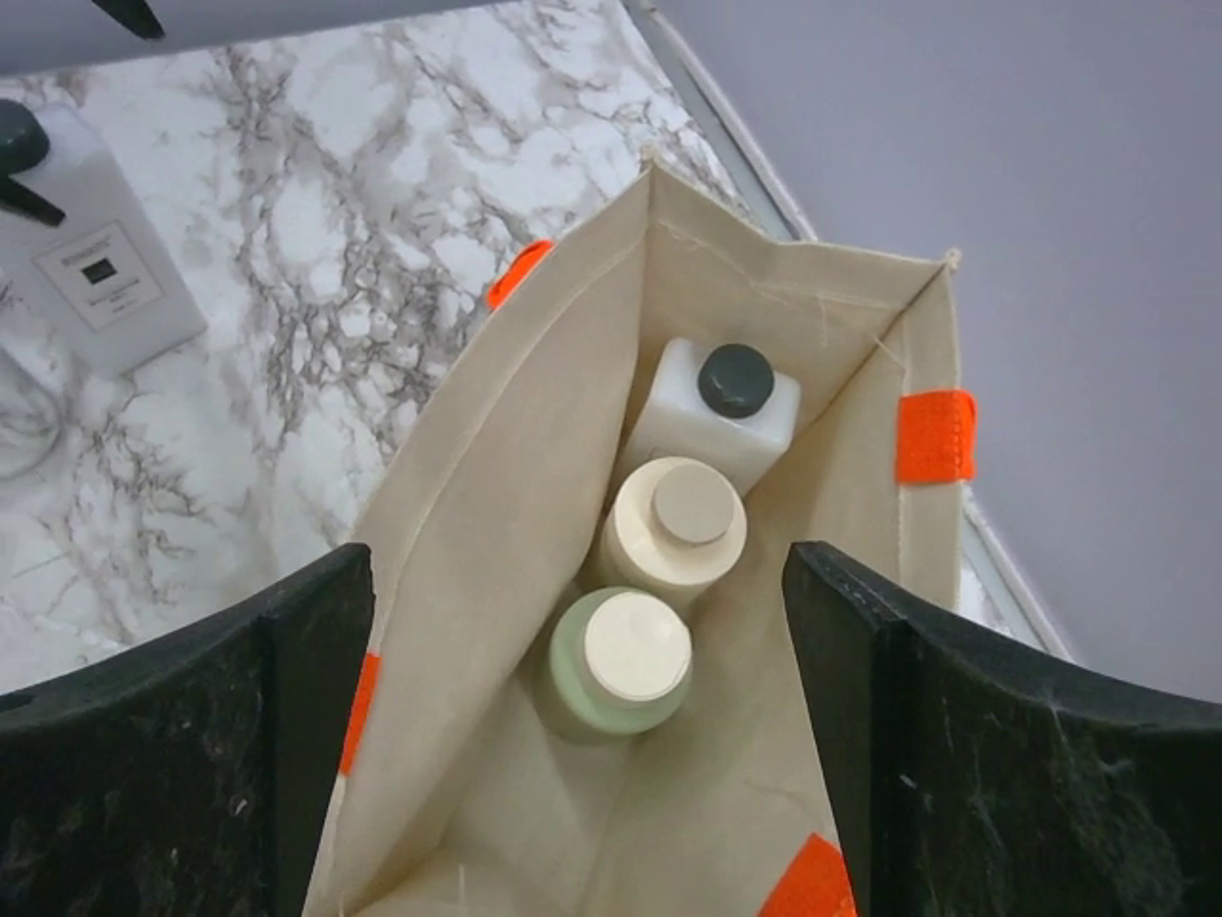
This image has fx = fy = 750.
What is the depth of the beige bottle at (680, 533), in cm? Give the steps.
Real size ≈ 6.8 cm
Endpoints: (611, 509), (739, 554)
Apparent size = √((739 - 611)² + (554 - 509)²) = 136 px
Distance from the camera = focal length × real size / apparent size = 750 × 6.8 / 136 = 37.5 cm
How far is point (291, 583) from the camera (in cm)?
11.8
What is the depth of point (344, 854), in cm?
23.2
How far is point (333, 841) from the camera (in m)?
0.226
